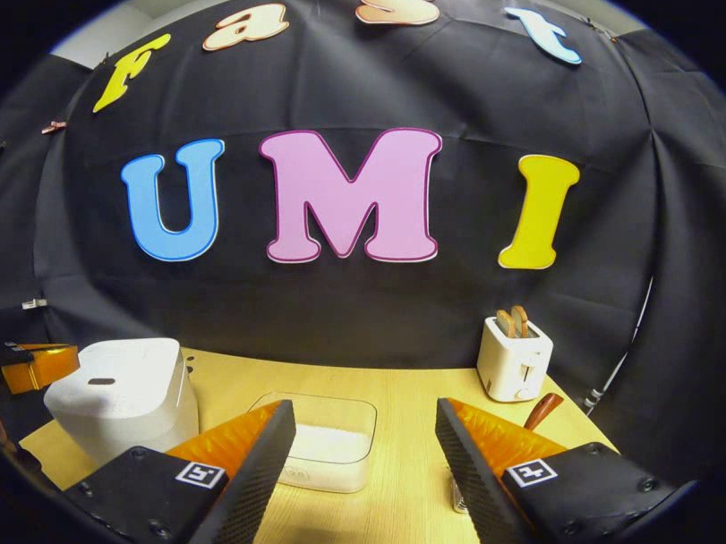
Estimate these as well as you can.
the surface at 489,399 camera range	548 millimetres
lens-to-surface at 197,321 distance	690 millimetres
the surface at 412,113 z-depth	480 millimetres
